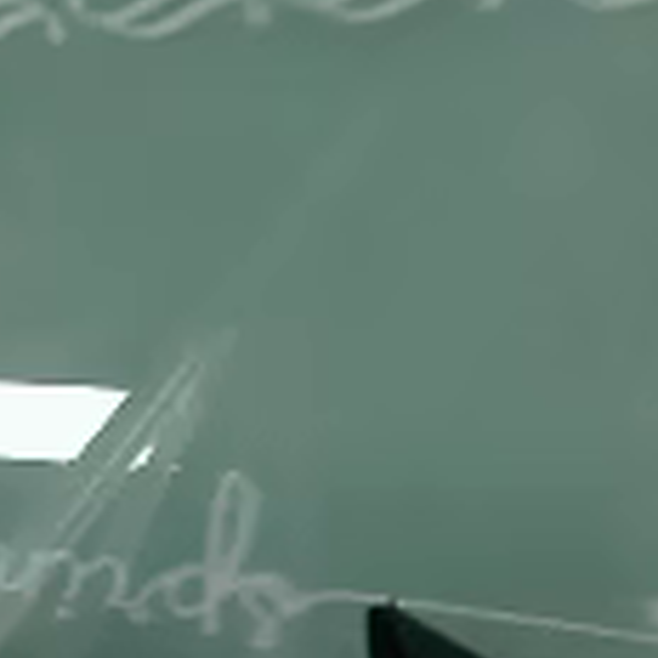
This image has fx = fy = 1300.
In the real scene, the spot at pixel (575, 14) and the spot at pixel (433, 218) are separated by four centimetres, point to point.
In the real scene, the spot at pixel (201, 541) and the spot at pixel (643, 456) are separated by nine centimetres, point to point.
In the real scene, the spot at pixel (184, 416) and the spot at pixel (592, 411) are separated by eight centimetres, point to point.
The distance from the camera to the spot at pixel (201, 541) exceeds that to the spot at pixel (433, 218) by five centimetres.
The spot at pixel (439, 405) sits twenty-three centimetres from the camera.
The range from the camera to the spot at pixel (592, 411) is twenty-two centimetres.
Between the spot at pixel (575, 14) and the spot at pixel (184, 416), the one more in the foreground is the spot at pixel (575, 14).
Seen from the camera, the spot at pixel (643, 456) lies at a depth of twenty-two centimetres.
